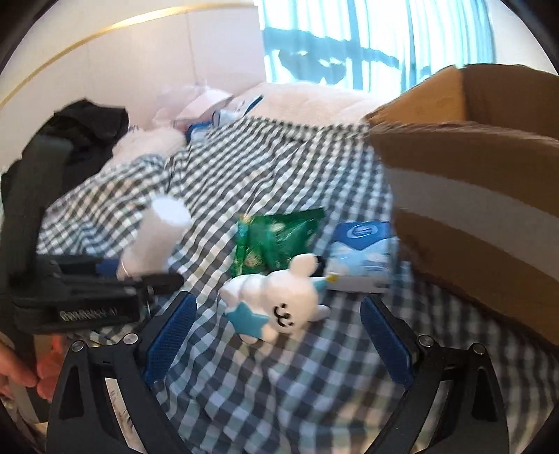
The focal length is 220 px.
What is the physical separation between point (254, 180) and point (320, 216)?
0.497 ft

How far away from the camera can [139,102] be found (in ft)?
1.675

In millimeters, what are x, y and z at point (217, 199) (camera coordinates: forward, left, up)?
(273, 80, 46)

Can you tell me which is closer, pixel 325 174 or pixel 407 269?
pixel 407 269

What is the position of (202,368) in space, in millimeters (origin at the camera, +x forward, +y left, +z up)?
(132, 57, -100)

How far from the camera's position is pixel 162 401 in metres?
0.111

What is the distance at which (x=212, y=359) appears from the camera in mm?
138

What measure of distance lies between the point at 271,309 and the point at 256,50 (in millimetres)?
1002

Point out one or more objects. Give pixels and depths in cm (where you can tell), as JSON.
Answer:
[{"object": "blue tissue pack", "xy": [363, 258], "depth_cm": 15.5}, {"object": "blue star", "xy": [247, 321], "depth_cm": 12.9}, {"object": "large cardboard box", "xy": [472, 196]}, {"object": "green snack packet", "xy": [276, 238], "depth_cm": 18.1}]

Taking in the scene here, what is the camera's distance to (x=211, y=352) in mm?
143

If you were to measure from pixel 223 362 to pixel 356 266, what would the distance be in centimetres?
12.1

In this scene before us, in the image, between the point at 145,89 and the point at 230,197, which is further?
the point at 145,89

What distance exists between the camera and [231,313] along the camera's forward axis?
0.131m

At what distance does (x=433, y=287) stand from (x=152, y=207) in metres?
0.224

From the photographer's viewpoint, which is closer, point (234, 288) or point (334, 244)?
point (234, 288)

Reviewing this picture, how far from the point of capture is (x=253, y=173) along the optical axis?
31.2 cm

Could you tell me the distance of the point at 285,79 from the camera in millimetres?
895

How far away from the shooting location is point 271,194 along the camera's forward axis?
275 millimetres
